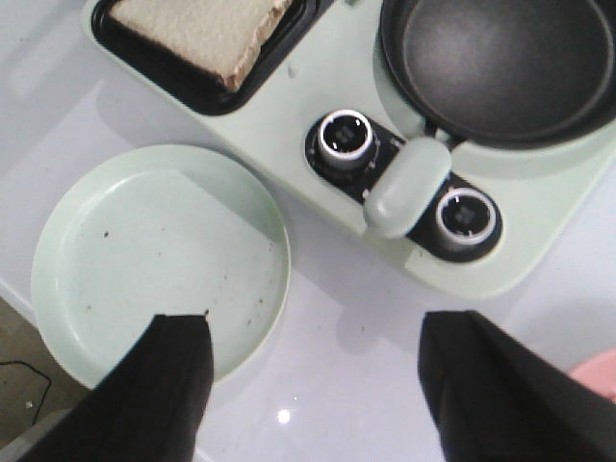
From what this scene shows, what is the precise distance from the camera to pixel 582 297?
0.327 meters

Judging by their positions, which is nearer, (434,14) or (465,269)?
(465,269)

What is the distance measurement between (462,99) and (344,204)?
10.1 cm

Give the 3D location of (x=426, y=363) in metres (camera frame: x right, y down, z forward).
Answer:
(0.027, 0.032, 0.107)

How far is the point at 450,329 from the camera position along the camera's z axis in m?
0.103

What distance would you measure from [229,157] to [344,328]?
155mm

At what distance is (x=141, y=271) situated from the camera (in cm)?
35.0

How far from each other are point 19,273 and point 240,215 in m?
0.175

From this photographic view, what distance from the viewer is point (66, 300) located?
13.76 inches

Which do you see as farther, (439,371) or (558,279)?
(558,279)

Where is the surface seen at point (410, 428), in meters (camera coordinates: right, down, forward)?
(0.070, 0.139, 0.317)

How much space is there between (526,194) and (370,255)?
4.37 inches

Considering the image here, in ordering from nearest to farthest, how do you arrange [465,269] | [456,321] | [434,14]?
[456,321] → [465,269] → [434,14]

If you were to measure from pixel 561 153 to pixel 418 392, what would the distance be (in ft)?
0.583

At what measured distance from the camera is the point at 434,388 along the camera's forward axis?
102 mm

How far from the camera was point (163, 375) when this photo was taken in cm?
8.9

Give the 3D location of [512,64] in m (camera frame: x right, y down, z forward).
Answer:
(0.134, -0.100, 0.310)

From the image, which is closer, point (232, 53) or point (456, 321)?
point (456, 321)

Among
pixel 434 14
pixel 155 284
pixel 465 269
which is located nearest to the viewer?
pixel 465 269

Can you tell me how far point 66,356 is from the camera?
0.331 meters

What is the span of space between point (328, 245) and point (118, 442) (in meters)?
0.278

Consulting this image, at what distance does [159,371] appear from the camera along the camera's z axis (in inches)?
3.55

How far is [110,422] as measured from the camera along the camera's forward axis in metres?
0.077
